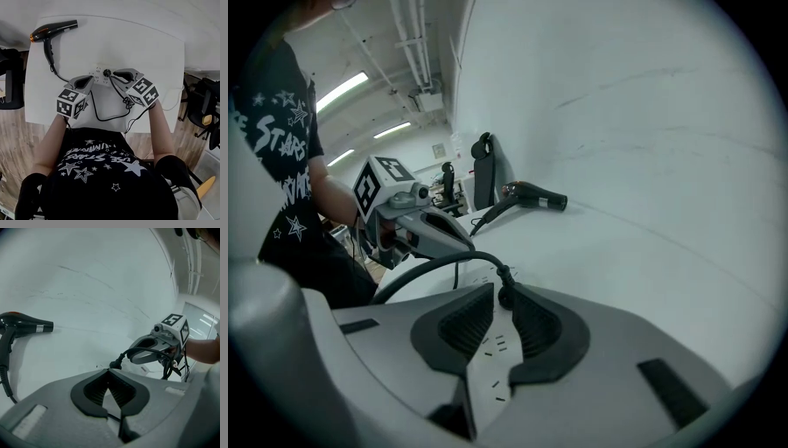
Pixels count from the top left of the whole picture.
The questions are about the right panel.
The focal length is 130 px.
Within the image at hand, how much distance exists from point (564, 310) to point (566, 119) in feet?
1.444

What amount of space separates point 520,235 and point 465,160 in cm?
127.3

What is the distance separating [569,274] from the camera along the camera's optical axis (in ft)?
0.589

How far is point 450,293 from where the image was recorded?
0.081 metres

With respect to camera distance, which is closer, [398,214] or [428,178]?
[398,214]

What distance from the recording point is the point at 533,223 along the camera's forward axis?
1.147 ft

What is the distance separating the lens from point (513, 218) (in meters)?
0.402

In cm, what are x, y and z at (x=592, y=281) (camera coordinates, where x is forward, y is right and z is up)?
(15.7, 12.0, -8.5)

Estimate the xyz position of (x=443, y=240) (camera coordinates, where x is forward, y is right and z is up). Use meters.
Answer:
(0.150, -0.078, -0.024)

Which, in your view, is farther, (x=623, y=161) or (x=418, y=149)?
(x=418, y=149)

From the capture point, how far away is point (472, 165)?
1293mm

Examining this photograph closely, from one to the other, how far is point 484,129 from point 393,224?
1.144 metres

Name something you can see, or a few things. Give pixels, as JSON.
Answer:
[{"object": "white power strip", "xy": [491, 350]}, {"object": "plug", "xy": [507, 296]}]

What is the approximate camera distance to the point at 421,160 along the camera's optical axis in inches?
148.55

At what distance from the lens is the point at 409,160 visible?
3606mm

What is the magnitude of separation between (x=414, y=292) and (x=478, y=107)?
1.327 metres

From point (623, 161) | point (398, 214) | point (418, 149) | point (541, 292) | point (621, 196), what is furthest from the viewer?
point (418, 149)

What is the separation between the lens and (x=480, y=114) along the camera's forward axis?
0.932 metres
